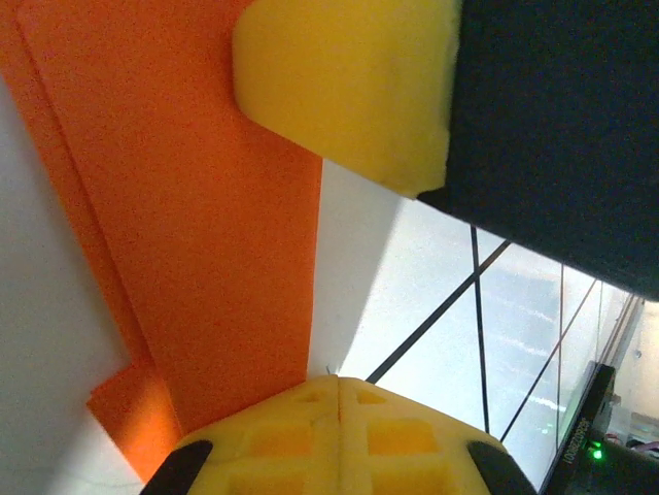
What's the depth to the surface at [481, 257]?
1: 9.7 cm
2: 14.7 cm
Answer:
2
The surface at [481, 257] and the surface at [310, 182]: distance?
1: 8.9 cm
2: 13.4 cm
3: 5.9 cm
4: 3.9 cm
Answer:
1
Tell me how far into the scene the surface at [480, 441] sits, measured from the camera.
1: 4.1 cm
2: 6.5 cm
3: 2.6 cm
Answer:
2
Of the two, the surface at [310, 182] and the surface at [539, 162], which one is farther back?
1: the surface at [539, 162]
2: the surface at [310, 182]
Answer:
2
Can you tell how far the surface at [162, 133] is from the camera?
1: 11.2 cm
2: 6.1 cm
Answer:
2
